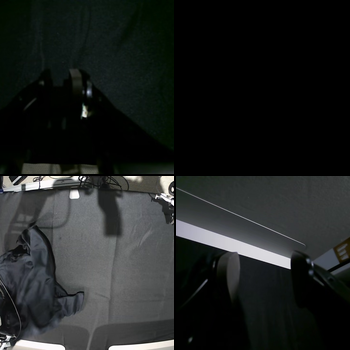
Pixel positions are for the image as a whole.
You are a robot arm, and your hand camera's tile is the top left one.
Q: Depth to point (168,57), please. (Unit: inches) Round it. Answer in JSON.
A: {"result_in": 7}
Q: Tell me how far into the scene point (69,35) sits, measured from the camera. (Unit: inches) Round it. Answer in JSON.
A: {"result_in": 7}
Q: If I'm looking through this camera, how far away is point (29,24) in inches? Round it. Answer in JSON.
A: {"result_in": 8}
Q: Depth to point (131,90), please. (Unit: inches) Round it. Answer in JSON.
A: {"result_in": 7}
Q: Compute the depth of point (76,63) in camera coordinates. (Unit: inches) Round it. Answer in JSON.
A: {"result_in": 7}
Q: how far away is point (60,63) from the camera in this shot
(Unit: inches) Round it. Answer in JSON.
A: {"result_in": 7}
